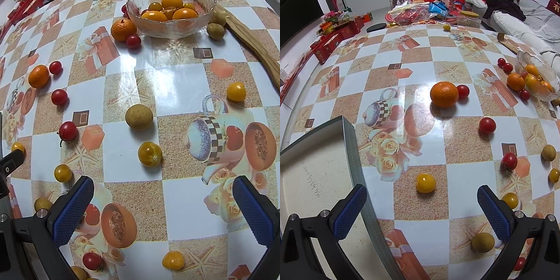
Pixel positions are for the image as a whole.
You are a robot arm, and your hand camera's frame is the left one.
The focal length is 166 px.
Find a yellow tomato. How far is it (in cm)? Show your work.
Position in the image: (149, 153)
Opposite edges: (150, 141), (150, 167)
Size in pixels = 167 - 141 = 26 px
Physical size ≈ 2.4 cm
Depth = focal length * physical size / size in pixels = 166 * 2.4 / 26 = 15.3 cm
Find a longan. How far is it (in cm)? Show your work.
Position in the image: (139, 118)
Opposite edges: (126, 122), (152, 113)
Size in pixels = sqrt((152 - 126)^2 + (122 - 113)^2) = 28 px
Physical size ≈ 2.8 cm
Depth = focal length * physical size / size in pixels = 166 * 2.8 / 28 = 16.6 cm
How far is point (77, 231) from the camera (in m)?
0.151
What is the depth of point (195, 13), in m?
0.178
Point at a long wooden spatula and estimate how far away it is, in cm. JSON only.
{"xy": [274, 73], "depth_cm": 16.5}
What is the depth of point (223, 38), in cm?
19.9
